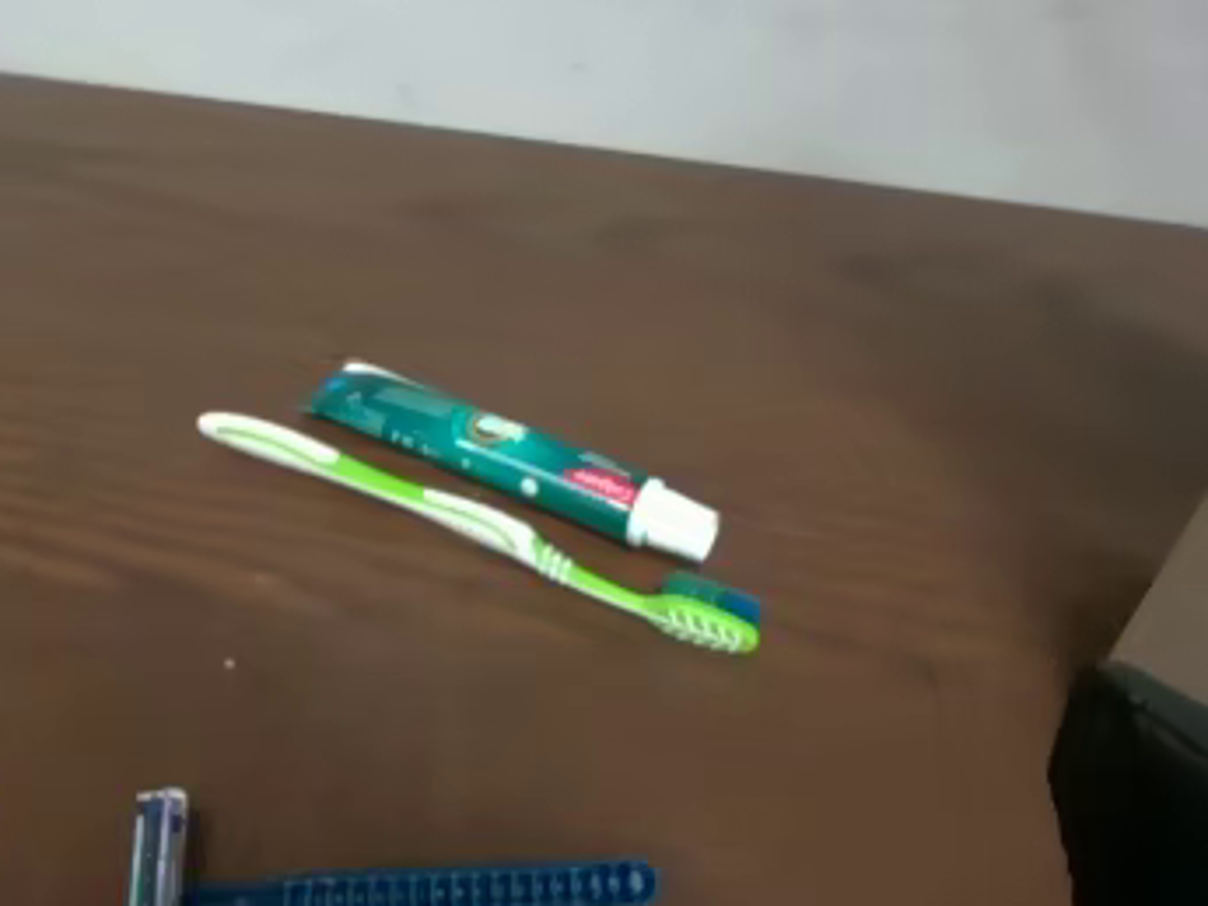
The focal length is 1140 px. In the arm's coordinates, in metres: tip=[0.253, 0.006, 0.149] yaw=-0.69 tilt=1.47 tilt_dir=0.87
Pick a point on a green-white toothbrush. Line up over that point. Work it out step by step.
Green-white toothbrush: at (702, 613)
Spot straight below the gripper: below the image
Error right in the image ≈ 0.081 m
Error up in the image ≈ 0.168 m
Image right, in the arm's axes = (cos(yaw), sin(yaw)) = (cos(-0.69), sin(-0.69)) = (0.771, -0.637)
Image up, in the arm's axes = (-sin(yaw), cos(yaw)) = (0.637, 0.771)
Move = error right × image right + error up × image up = 0.081 × (0.771, -0.637) + 0.168 × (0.637, 0.771) = (0.169, 0.078) m
Target = tip + move = (0.253, 0.006) + (0.169, 0.078) = (0.422, 0.084) m
Length of the move = √(0.169² + 0.078²) = 0.186 m
Lined up before moving (within 0.02 m)? 0.186 ≥ 0.02, so no
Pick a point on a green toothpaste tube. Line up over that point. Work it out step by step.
Green toothpaste tube: at (484, 446)
Spot straight below the gripper: below the image
Error right in the image ≈ 0.018 m
Error up in the image ≈ 0.225 m
Image right, in the arm's axes = (cos(yaw), sin(yaw)) = (cos(-0.69), sin(-0.69)) = (0.771, -0.637)
Image up, in the arm's axes = (-sin(yaw), cos(yaw)) = (0.637, 0.771)
Move = error right × image right + error up × image up = 0.018 × (0.771, -0.637) + 0.225 × (0.637, 0.771) = (0.157, 0.162) m
Target = tip + move = (0.253, 0.006) + (0.157, 0.162) = (0.410, 0.168) m
Length of the move = √(0.157² + 0.162²) = 0.226 m
Lined up before moving (within 0.02 m)? 0.226 ≥ 0.02, so no
